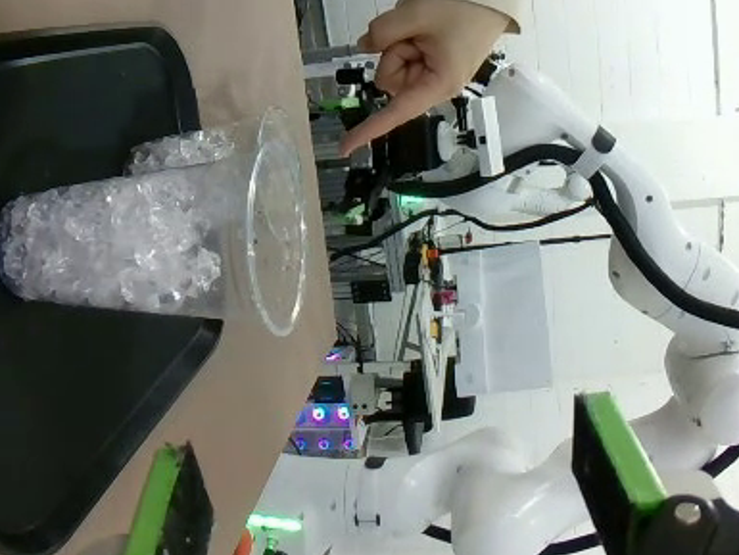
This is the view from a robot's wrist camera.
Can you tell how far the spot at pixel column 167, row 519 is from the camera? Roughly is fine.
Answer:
11 centimeters
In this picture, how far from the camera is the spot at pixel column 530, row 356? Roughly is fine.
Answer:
252 centimeters
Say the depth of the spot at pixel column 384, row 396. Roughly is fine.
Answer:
313 centimeters
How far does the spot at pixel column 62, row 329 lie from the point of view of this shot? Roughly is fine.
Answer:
38 centimeters
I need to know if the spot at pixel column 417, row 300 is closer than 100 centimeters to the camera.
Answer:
nope
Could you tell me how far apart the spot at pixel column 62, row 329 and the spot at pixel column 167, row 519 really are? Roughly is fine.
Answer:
30 centimeters
